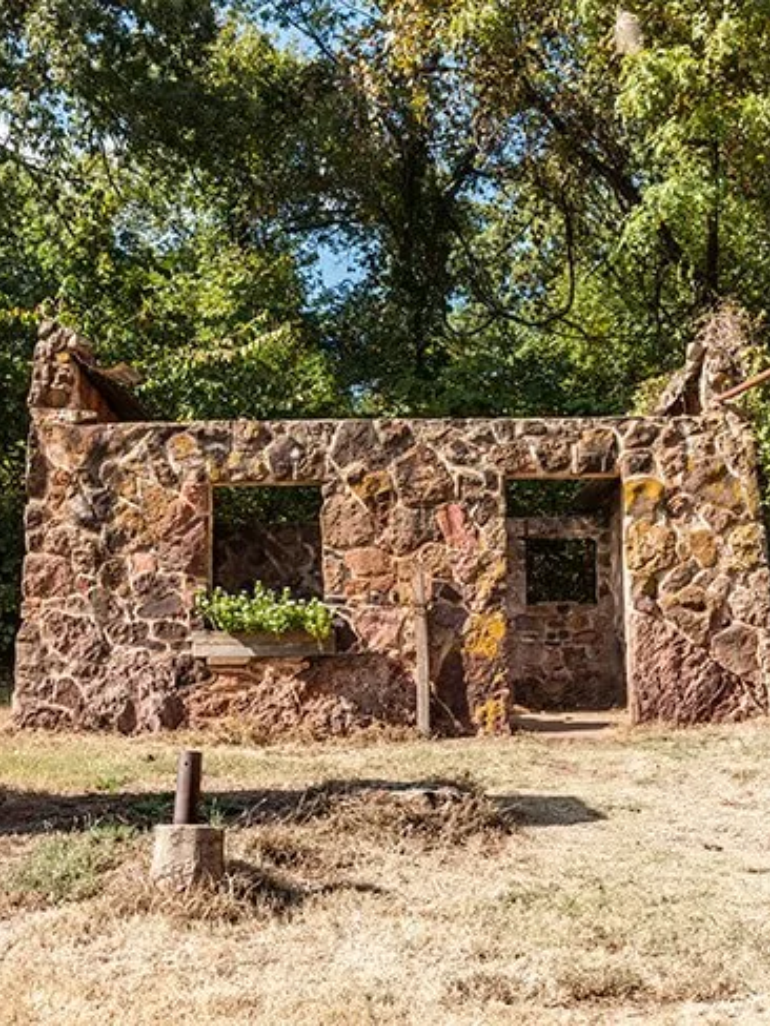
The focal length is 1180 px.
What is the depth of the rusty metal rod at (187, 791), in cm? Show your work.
Edges: (190, 749), (184, 824)
Physical span ≈ 29.9 cm
Apparent span = √((190 − 184)² + (824 − 749)²) = 75 px
Depth = focal length × physical span ÷ apparent span = 1180 × 29.9 ÷ 75 = 470.4 cm
